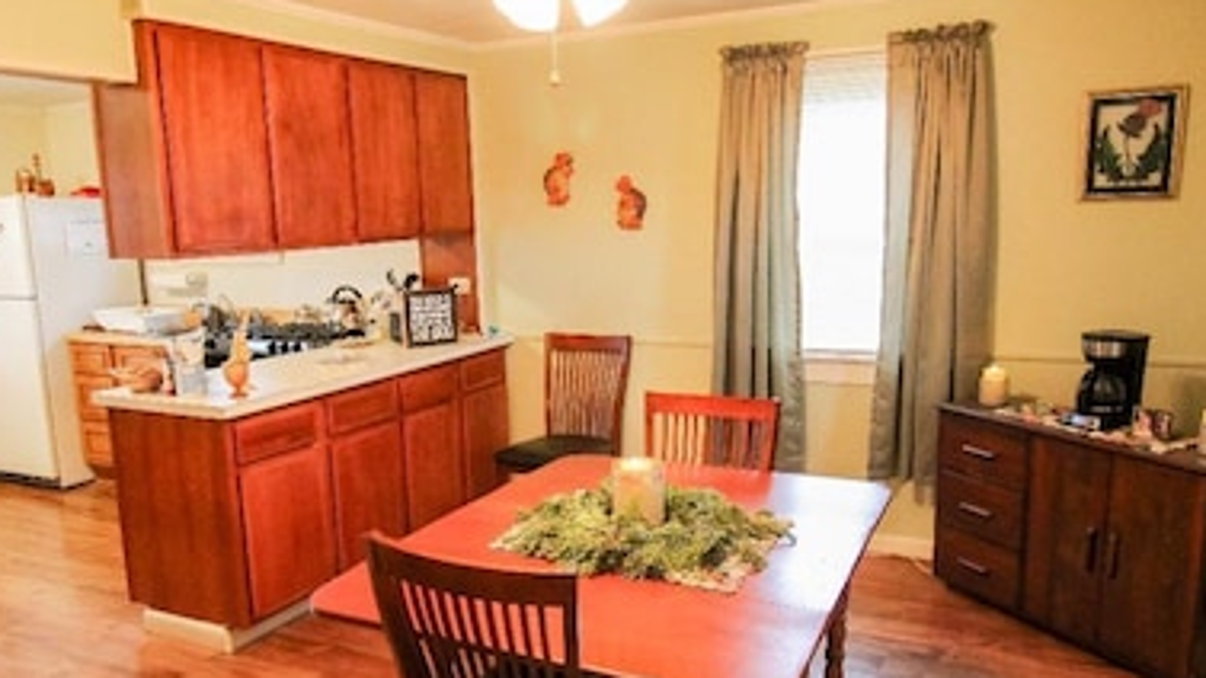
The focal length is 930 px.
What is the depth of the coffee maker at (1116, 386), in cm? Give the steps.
Endpoints: (1111, 329), (1111, 431)
Real size ≈ 35.2 cm
Apparent size = 431 - 329 = 102 px
Depth = focal length * real size / apparent size = 930 * 35.2 / 102 = 320.9 cm
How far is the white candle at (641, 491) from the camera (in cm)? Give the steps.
Endpoints: (645, 456), (645, 524)
Real size ≈ 16.3 cm
Apparent size = 524 - 456 = 68 px
Depth = focal length * real size / apparent size = 930 * 16.3 / 68 = 222.9 cm
